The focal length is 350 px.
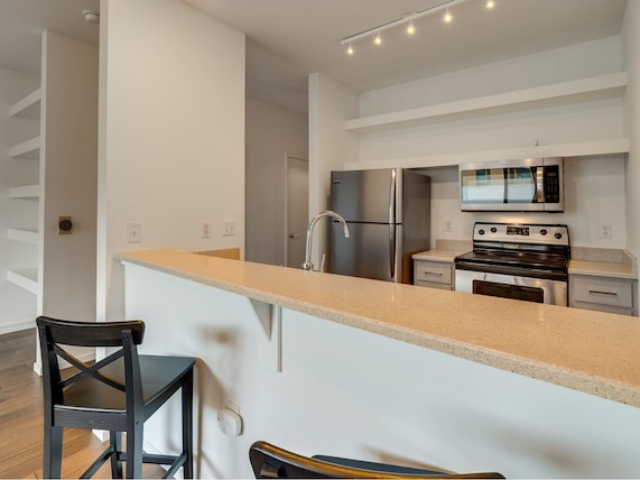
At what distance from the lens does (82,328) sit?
1131mm

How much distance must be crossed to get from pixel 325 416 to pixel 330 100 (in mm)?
3115

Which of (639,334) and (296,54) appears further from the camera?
(296,54)

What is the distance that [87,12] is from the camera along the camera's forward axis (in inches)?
94.1

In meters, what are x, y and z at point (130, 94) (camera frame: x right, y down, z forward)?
(-1.10, -0.84, 2.01)

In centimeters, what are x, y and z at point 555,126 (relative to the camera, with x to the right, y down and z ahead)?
(197, -95, 305)

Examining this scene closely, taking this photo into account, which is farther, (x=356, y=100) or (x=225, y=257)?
(x=356, y=100)

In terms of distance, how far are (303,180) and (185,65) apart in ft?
9.14

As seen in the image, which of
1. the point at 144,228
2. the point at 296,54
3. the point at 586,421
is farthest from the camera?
the point at 296,54

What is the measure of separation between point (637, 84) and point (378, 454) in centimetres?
251

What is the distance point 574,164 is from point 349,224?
190 cm

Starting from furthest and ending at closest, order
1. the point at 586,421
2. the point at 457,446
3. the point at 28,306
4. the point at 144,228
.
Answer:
the point at 28,306 → the point at 144,228 → the point at 457,446 → the point at 586,421

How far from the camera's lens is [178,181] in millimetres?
2263

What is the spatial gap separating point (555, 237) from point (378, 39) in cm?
213

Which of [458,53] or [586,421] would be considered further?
[458,53]

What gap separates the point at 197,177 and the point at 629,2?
2923 millimetres

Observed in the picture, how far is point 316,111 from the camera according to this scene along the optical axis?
3.39 m

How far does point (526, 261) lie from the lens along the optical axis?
2.67m

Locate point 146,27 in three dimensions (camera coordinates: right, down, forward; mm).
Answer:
(-1040, -1269, 2072)

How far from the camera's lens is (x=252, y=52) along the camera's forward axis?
2988mm

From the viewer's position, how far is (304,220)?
499 centimetres

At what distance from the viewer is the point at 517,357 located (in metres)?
0.66

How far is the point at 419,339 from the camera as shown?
2.55 ft
